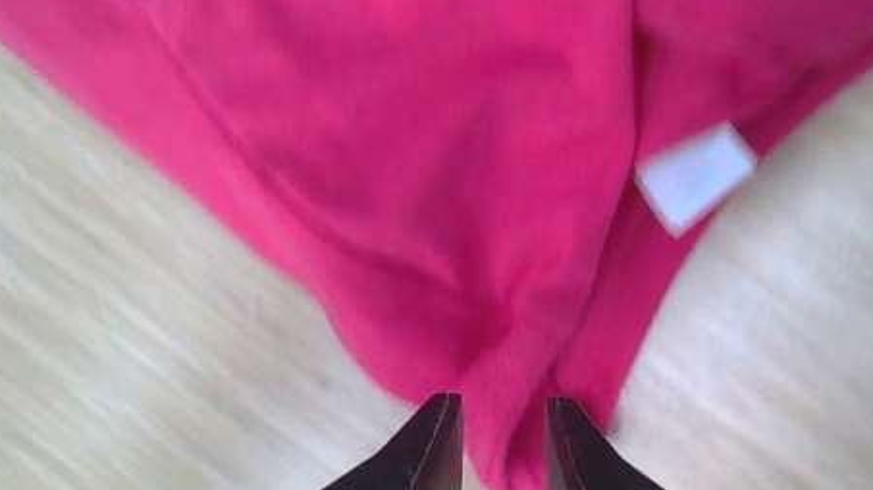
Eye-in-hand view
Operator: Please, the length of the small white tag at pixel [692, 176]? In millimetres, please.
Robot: 28
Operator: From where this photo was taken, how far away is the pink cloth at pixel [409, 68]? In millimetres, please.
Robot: 206
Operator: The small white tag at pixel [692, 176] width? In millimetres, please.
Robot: 18
